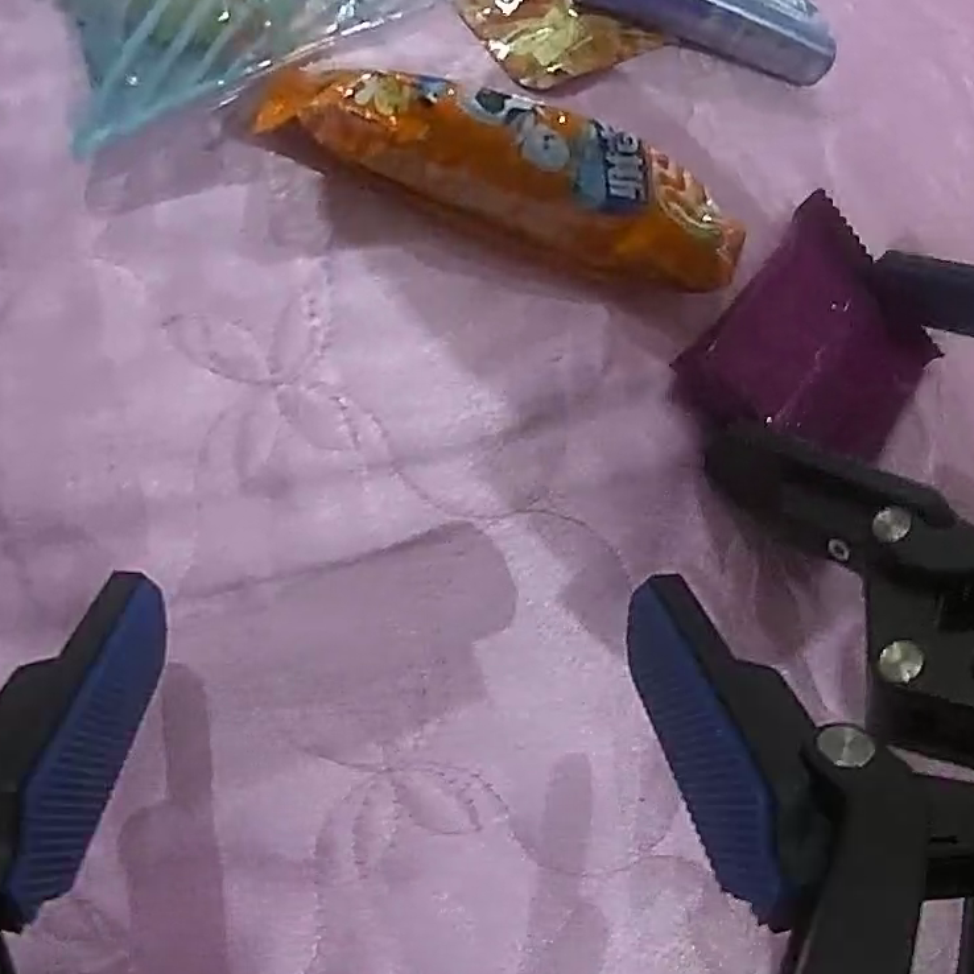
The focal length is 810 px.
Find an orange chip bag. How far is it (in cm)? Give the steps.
Location: (551, 176)
Opposite edges: (482, 221), (529, 102)
Span in the image = √((529 - 482)² + (221 - 102)²) = 128 px
True span ≈ 2.7 cm
Distance from the camera = focal length · true span / span in the image = 810 · 2.7 / 128 = 17.1 cm
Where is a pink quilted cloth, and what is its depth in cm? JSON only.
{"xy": [396, 921], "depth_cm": 11.9}
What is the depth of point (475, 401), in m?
0.157
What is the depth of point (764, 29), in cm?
19.4
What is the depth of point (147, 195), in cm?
16.0
